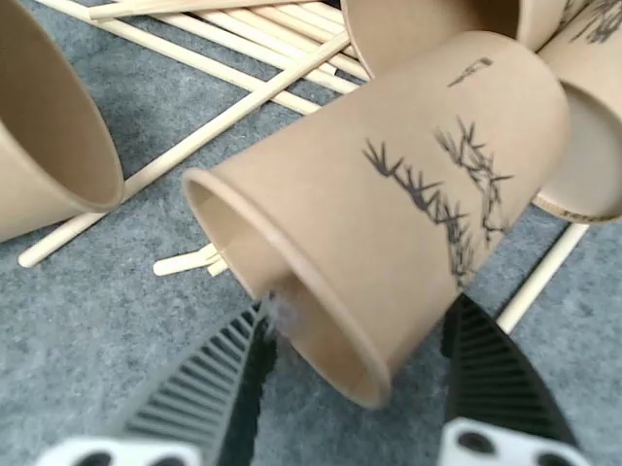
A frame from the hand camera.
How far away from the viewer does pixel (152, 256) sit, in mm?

160

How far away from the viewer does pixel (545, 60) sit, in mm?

129

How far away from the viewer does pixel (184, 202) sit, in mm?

166

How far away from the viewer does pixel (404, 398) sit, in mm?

151

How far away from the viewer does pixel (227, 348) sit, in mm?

102

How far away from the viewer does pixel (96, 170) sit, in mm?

150

